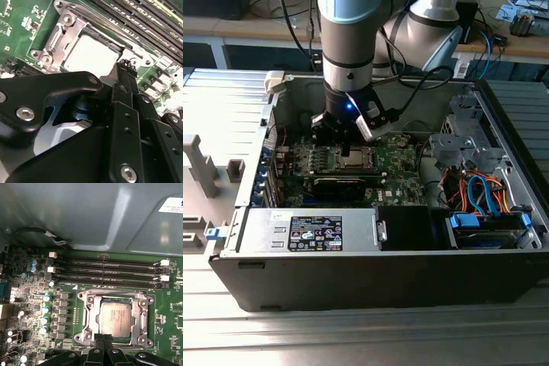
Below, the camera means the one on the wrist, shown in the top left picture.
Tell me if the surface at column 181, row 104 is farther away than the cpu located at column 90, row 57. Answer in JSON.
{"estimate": true}
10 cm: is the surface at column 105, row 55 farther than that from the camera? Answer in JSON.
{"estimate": true}
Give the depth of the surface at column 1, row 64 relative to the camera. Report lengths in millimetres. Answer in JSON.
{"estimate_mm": 216}
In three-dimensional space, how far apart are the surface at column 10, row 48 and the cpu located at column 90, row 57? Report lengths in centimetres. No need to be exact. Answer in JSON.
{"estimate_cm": 8}
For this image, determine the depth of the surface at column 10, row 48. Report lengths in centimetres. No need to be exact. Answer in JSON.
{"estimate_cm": 20}
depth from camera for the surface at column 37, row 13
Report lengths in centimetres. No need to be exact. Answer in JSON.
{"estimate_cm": 18}
